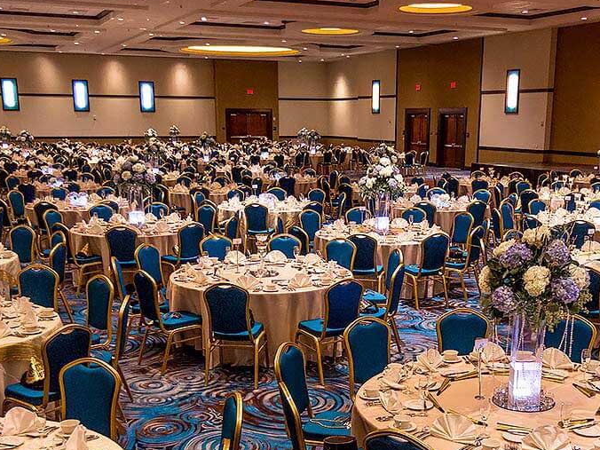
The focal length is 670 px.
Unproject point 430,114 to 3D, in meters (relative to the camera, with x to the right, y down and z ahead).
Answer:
(4.89, -4.12, 24.81)

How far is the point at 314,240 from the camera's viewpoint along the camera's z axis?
29.0 ft

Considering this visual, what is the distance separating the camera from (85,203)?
35.2ft

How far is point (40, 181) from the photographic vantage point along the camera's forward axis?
14.6 meters

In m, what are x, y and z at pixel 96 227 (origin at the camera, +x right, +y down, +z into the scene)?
(-2.63, 0.03, 8.95)

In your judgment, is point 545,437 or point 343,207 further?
point 343,207

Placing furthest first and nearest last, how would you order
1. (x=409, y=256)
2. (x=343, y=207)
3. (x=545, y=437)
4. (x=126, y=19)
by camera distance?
(x=126, y=19) > (x=343, y=207) > (x=409, y=256) > (x=545, y=437)

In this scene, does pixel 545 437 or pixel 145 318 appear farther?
pixel 145 318

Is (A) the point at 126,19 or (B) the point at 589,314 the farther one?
(A) the point at 126,19

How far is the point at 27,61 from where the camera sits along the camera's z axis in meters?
28.7

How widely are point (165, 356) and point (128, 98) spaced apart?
26016 millimetres

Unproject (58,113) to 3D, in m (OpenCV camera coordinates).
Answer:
(-10.29, -4.80, 29.45)

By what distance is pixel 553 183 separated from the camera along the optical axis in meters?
13.8

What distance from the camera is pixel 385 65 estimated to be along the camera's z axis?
89.6ft

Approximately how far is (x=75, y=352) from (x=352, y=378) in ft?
5.95

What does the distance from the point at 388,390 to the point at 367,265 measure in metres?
4.03

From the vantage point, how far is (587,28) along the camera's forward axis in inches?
716

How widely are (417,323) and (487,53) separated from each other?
16.2 metres

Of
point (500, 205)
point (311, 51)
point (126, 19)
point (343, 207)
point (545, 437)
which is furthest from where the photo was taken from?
point (311, 51)

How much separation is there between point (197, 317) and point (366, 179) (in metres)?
3.40

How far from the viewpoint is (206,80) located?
31298 mm

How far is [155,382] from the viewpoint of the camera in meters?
6.00

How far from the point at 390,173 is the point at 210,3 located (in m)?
8.04
